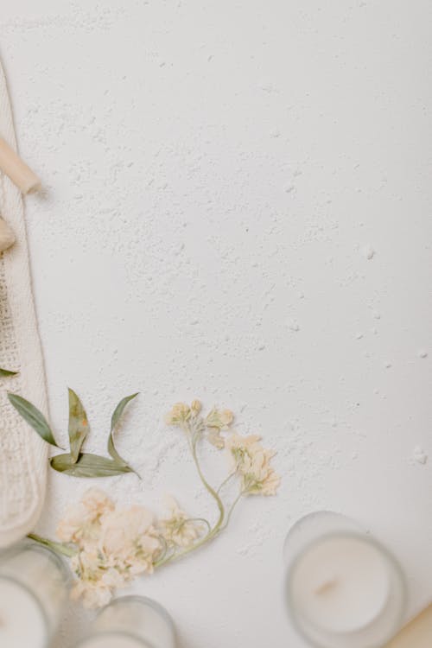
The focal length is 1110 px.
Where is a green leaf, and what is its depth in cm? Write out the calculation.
Location: (87, 466)
Endpoints: (50, 462), (132, 470)
Size in the image = √((132 − 50)² + (470 − 462)²) = 82 px
True size ≈ 5.9 cm
Depth = focal length × true size ÷ size in the image = 1110 × 5.9 ÷ 82 = 79.9 cm
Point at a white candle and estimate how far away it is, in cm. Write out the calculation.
Location: (340, 584)
Endpoints: (292, 599), (388, 568)
Size in the image = √((388 − 292)² + (599 − 568)²) = 101 px
True size ≈ 6.5 cm
Depth = focal length × true size ÷ size in the image = 1110 × 6.5 ÷ 101 = 71.4 cm
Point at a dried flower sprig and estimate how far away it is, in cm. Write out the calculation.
Location: (148, 536)
Endpoints: (73, 572), (258, 437)
Size in the image = √((258 − 73)² + (572 − 437)²) = 229 px
True size ≈ 16.1 cm
Depth = focal length × true size ÷ size in the image = 1110 × 16.1 ÷ 229 = 78.0 cm
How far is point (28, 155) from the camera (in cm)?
79.3
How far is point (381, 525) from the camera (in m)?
0.80
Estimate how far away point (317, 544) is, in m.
0.72
